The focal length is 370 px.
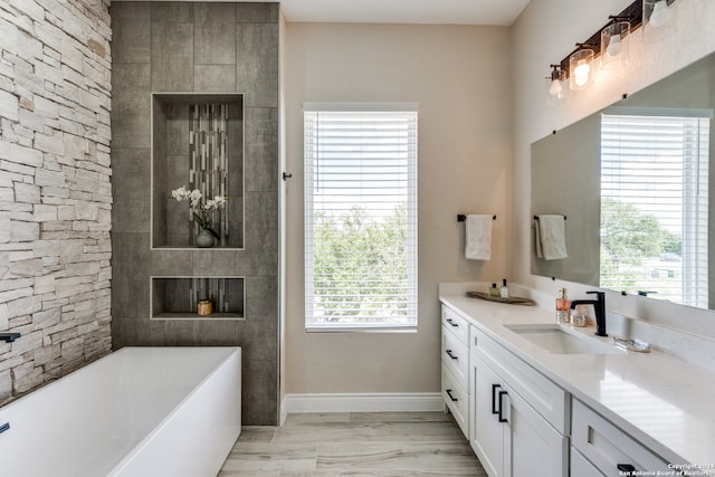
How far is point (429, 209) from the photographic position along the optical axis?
275 cm

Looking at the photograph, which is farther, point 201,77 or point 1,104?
point 201,77

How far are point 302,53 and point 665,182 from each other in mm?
2348

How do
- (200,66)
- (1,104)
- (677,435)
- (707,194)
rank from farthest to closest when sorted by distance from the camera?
1. (200,66)
2. (1,104)
3. (707,194)
4. (677,435)

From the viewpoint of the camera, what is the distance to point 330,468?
2.09 metres

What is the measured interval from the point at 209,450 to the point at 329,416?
99 cm

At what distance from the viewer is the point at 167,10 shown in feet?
8.00

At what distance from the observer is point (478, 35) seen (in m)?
2.74

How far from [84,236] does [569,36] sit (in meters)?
3.04

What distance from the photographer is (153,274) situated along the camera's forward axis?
97.1 inches

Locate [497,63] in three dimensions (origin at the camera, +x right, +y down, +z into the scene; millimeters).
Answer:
(1050, -1314, 2748)

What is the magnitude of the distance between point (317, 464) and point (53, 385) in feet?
4.65

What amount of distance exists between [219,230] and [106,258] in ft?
2.35

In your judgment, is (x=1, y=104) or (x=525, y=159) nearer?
(x=1, y=104)

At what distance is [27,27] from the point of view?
178 centimetres

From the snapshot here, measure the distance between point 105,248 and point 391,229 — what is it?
1.93 metres

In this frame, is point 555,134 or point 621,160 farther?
point 555,134

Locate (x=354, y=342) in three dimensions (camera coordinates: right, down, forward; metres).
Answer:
(-0.02, 0.78, 2.75)

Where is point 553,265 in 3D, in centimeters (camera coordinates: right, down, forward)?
(118, 16, 220)

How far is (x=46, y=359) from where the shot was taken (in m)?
1.92

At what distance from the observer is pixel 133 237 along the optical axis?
2.45m

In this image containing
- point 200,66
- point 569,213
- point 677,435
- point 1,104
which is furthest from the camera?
point 200,66

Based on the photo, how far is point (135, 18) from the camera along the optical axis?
7.99 feet
